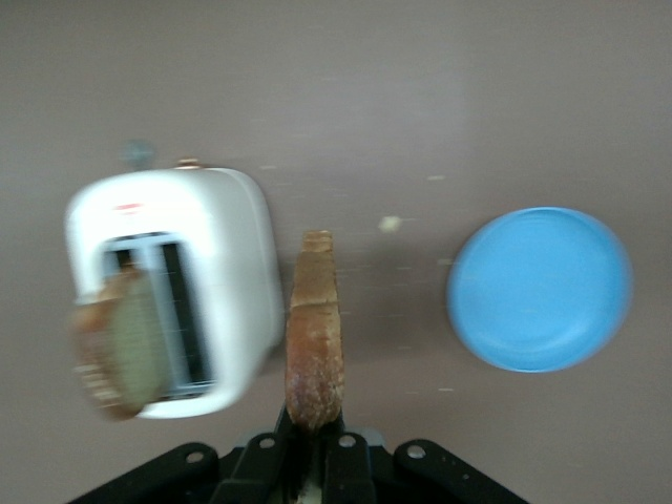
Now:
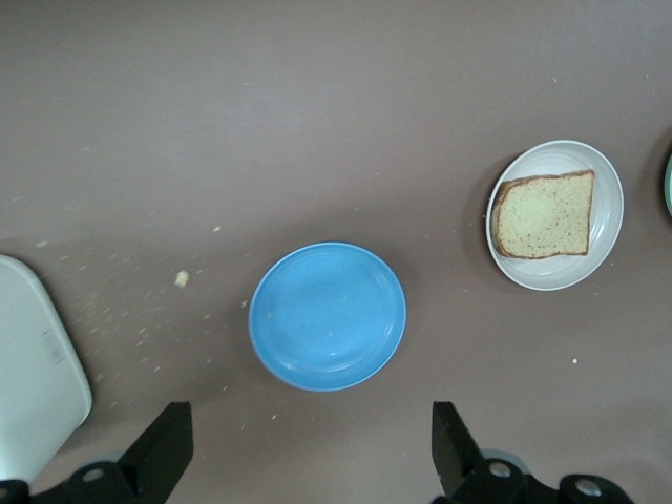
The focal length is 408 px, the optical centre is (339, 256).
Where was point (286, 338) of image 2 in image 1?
[481, 306]
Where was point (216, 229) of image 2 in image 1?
[433, 177]
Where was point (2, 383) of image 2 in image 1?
[241, 283]
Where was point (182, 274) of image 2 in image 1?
[388, 220]
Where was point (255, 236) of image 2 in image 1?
[472, 191]
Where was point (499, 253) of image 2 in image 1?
out of view
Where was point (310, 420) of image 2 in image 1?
[484, 402]
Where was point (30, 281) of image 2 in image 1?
[253, 201]
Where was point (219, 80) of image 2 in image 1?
[472, 22]
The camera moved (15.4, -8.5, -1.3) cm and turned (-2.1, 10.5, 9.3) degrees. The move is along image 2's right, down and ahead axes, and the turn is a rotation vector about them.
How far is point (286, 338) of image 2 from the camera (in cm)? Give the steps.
Same point in image 1: (481, 306)
Lens distortion: small
With the camera's turn undone = (481, 306) rotated by (2.1, -10.5, -9.3) degrees = (406, 272)
Shift in x = 406 - 286 = 120 px
Pixels from centre = 406 - 339 = 67 px
Depth = (focal length * move right - pixels from centre * move ahead) / shift = (408 * 15.4 - 67 * (-1.3)) / 120 = (6283.2 - (-87.1)) / 120 = 6370.3 / 120 = 53.1 cm
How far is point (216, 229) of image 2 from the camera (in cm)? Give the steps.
Same point in image 1: (433, 177)
Lens distortion: small
With the camera's turn undone = (433, 177) rotated by (2.1, -10.5, -9.3) degrees = (343, 155)
Shift in x = 343 - 216 = 127 px
Pixels from centre = 343 - 339 = 4 px
Depth = (focal length * move right - pixels from centre * move ahead) / shift = (408 * 15.4 - 4 * (-1.3)) / 127 = (6283.2 - (-5.2)) / 127 = 6288.4 / 127 = 49.5 cm
